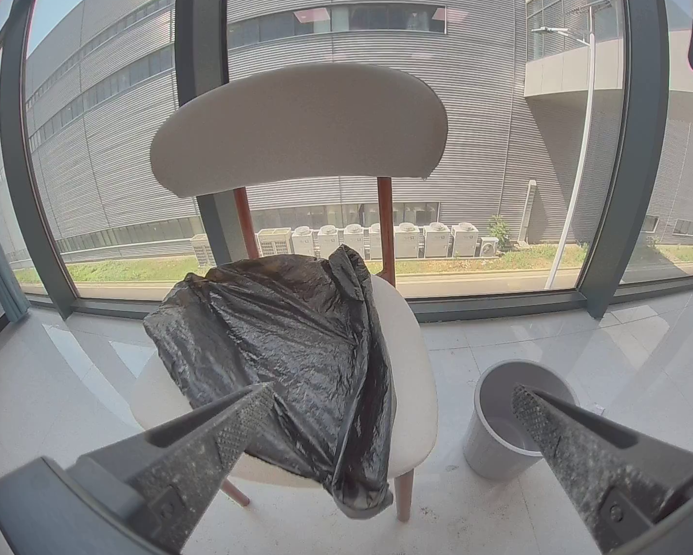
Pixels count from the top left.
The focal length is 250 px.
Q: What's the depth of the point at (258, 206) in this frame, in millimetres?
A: Approx. 868 millimetres
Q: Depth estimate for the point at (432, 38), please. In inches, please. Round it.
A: Approx. 20 inches
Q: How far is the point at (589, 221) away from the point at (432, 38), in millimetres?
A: Approx. 939 millimetres
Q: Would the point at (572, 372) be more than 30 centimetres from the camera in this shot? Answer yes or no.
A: Yes
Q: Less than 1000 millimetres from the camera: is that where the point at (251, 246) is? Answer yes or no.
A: Yes
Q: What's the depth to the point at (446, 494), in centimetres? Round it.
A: Approx. 45 centimetres
